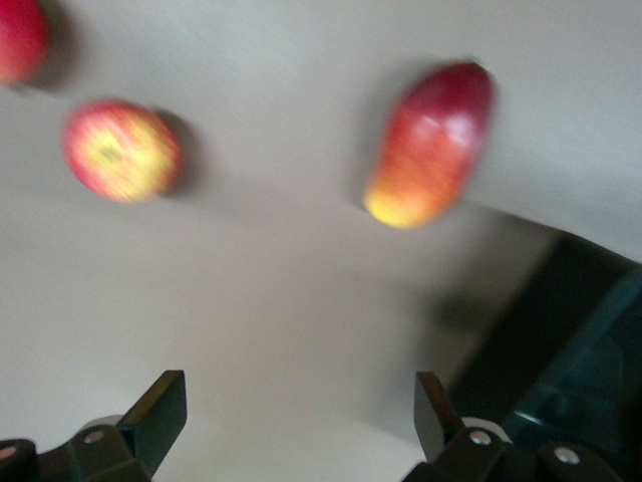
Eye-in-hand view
(1) In the image seen by the wrist camera, must the arm shift upward or downward to aim at the apple at pixel (123, 153)?
Solution: Up.
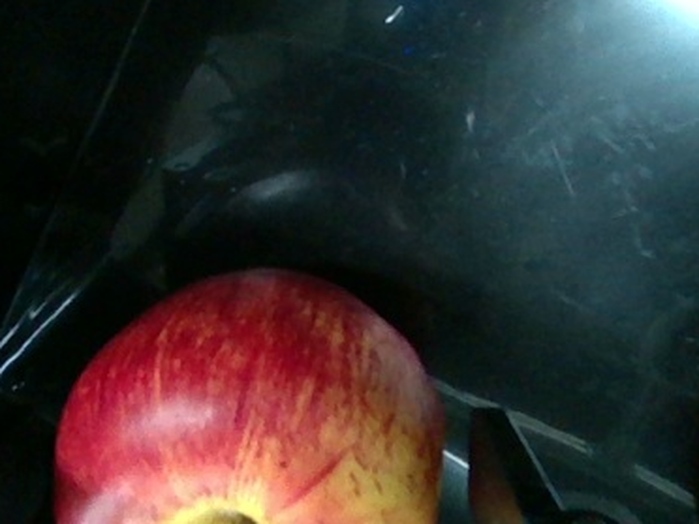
(2) In the image seen by the wrist camera, must the arm shift upward or downward to aim at the apple at pixel (250, 436)?
Solution: Up.
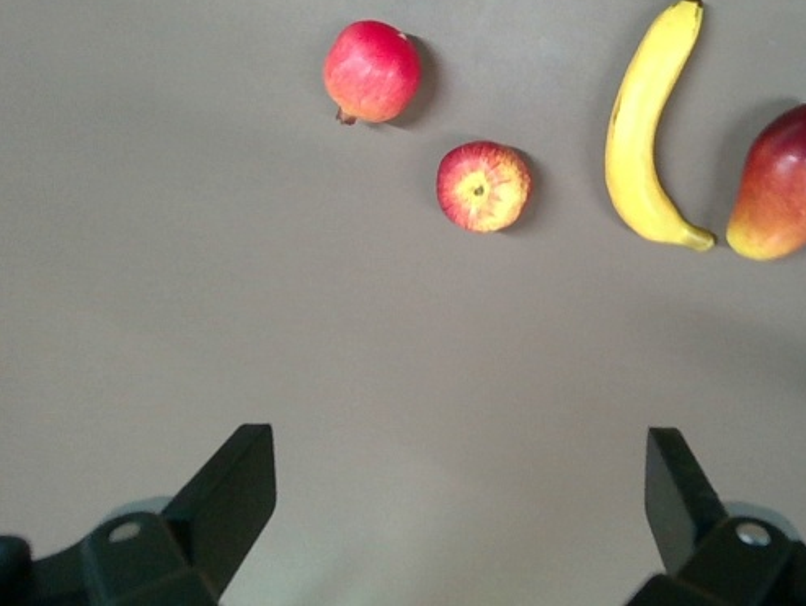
(3) In the image seen by the wrist camera, must the arm shift upward or downward to aim at the apple at pixel (482, 177)?
Solution: Up.
